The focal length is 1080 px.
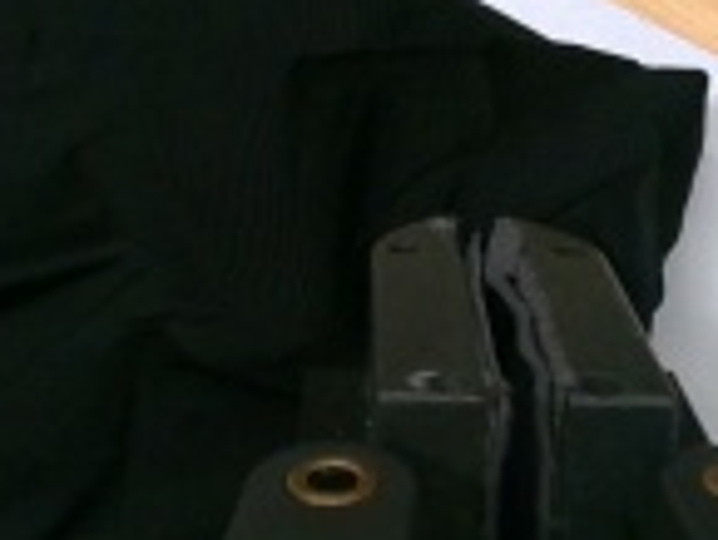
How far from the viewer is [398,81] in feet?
0.557

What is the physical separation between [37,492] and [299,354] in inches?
1.55

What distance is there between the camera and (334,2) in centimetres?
17.4

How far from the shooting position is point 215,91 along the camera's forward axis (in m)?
0.170

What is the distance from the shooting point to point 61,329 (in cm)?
15.3

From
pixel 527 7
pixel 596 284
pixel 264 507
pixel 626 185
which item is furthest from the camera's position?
pixel 527 7

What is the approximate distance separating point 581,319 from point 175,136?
0.096 metres

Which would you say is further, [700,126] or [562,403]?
[700,126]

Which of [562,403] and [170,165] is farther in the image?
[170,165]

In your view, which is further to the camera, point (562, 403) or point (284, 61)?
point (284, 61)

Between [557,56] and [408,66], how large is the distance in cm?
2.4

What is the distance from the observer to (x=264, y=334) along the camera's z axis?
0.149m

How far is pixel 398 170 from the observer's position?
0.167 metres

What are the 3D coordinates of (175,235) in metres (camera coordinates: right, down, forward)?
(-0.027, -0.005, 0.160)

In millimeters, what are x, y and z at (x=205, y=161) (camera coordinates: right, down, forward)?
(-24, -17, 166)

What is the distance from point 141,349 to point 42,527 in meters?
0.027

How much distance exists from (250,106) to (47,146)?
0.032 m

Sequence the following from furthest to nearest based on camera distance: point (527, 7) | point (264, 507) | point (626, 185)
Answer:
point (527, 7), point (626, 185), point (264, 507)

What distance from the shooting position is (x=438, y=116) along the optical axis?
0.169 metres

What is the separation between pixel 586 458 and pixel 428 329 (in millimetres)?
18

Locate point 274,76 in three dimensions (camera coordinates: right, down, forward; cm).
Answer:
(-1.3, -3.1, 17.0)

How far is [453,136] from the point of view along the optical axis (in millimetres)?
168

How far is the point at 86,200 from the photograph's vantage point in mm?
164
